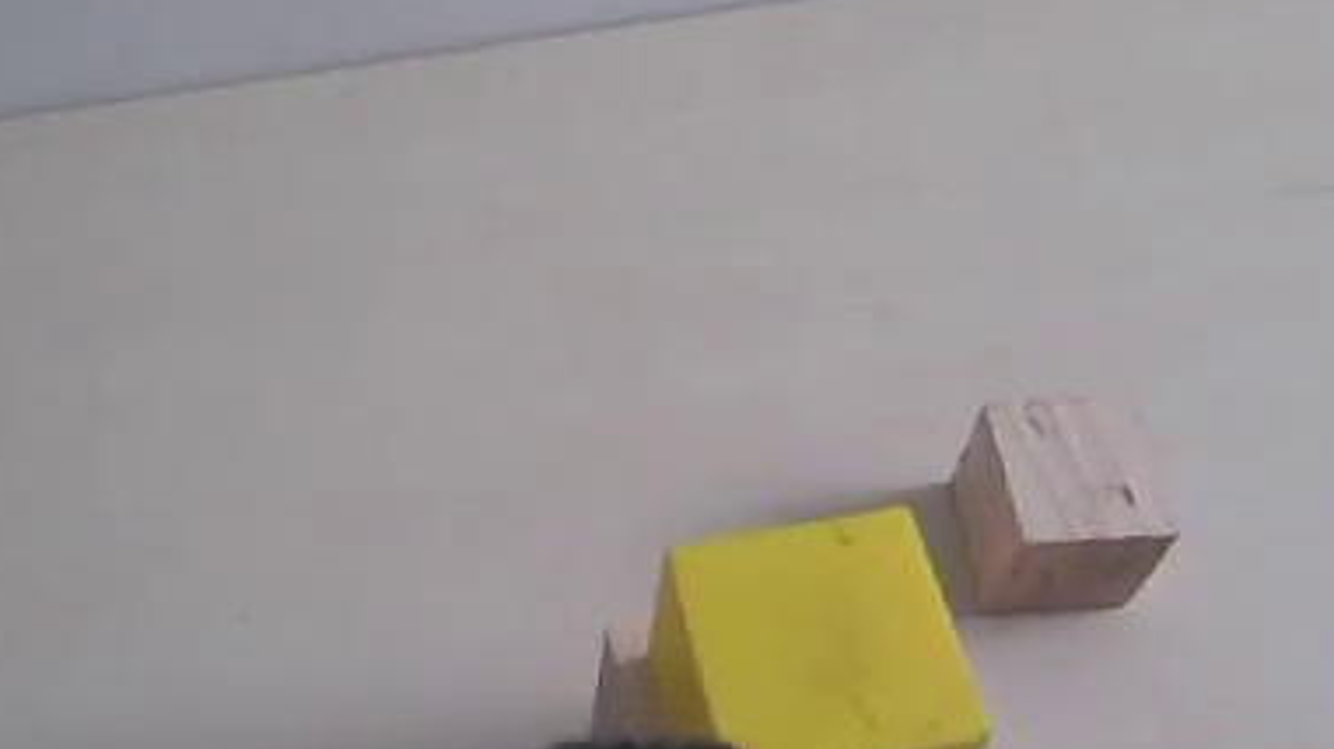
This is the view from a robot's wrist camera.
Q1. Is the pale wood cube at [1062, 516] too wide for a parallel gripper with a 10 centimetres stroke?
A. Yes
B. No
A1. B. No

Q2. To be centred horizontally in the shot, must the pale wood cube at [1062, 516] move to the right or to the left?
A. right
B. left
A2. B. left

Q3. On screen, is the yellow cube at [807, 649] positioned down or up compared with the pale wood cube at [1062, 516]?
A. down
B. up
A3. A. down

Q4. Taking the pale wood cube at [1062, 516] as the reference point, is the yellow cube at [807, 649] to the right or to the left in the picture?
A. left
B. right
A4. A. left

